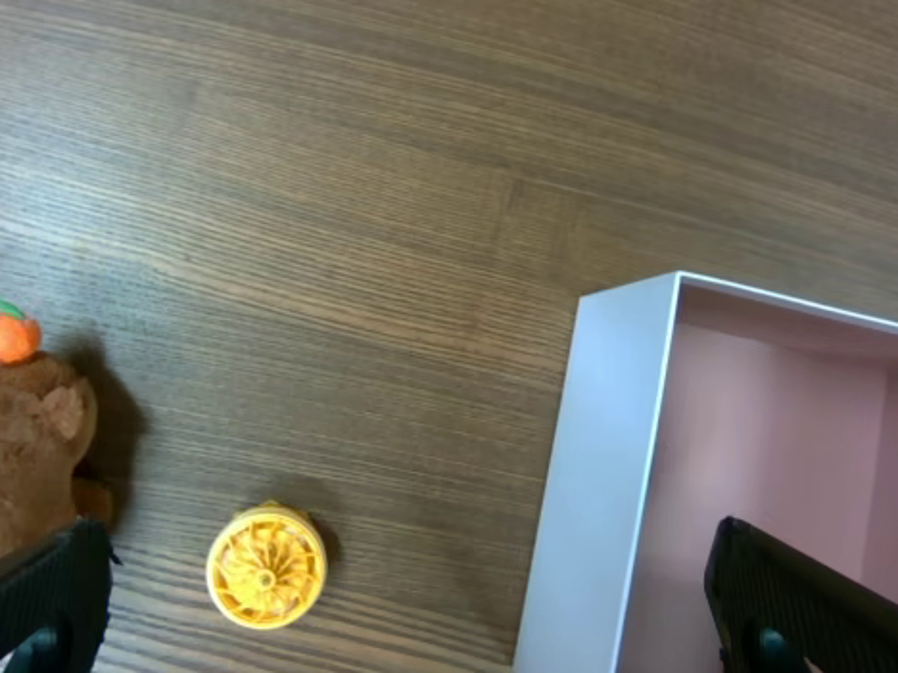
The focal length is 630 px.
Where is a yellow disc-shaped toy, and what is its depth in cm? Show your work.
Position in the image: (265, 570)
Opposite edges: (222, 611), (310, 523)
Apparent size = √((310 − 222)² + (611 − 523)²) = 124 px
True size ≈ 5.2 cm
Depth = focal length × true size / apparent size = 630 × 5.2 / 124 = 26.4 cm
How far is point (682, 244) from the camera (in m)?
0.336
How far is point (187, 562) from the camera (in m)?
0.288
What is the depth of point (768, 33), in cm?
35.4
